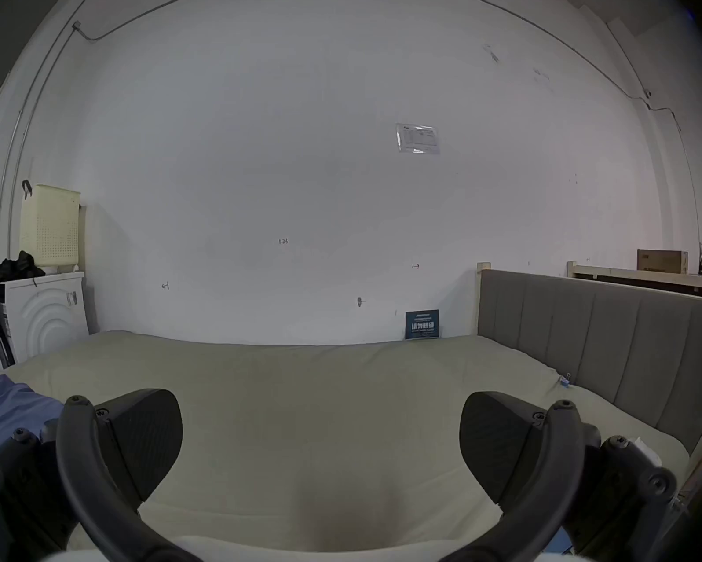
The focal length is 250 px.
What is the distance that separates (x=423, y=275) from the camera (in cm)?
116.1

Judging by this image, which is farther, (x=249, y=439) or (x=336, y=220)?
(x=336, y=220)

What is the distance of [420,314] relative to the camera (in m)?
1.173

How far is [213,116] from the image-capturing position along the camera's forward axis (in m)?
0.955

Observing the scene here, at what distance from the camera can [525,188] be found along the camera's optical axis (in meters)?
1.187

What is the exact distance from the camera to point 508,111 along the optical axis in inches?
44.49

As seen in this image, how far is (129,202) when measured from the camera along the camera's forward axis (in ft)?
3.103

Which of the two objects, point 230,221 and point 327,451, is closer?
point 327,451

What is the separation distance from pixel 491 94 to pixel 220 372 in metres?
2.006

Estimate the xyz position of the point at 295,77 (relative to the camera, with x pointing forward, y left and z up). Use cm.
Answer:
(98.4, 25.7, 104.9)

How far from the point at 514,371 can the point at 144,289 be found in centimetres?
165.1

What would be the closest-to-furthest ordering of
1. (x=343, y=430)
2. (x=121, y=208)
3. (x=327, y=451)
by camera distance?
(x=327, y=451) → (x=343, y=430) → (x=121, y=208)

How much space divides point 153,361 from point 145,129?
1260 mm

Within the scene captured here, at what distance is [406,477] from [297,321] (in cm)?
85.0

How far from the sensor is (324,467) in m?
0.382

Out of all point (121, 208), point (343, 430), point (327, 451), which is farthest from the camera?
point (121, 208)

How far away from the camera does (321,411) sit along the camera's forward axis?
1.872 ft

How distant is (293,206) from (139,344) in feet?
3.252

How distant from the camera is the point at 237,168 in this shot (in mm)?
1008

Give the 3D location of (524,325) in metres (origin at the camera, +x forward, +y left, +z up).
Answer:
(0.768, -0.635, -0.166)

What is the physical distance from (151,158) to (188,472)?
4.671 feet

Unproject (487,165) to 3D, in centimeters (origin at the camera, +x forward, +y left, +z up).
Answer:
(114.7, -76.1, 61.1)

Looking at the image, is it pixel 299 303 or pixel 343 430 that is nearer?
pixel 343 430
